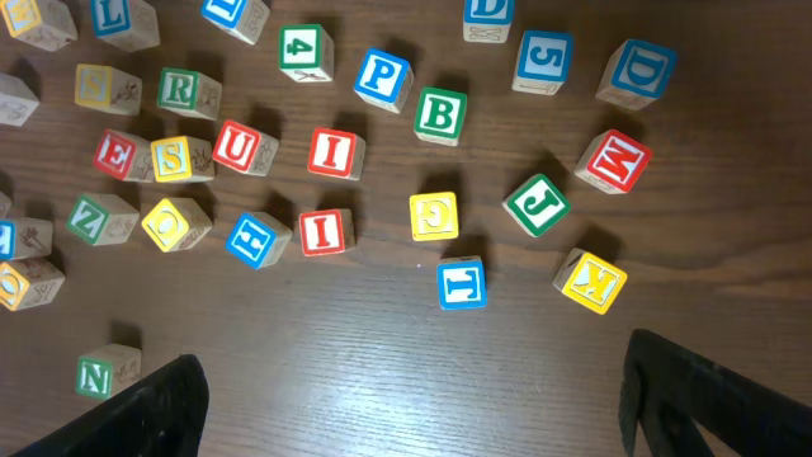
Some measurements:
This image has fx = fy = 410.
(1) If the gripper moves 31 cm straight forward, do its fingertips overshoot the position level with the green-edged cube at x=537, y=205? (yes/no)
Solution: yes
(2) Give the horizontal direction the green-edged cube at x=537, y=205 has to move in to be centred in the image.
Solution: left
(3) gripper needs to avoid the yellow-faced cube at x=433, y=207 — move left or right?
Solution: left
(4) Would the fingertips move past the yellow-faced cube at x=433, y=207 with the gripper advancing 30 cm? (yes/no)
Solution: yes
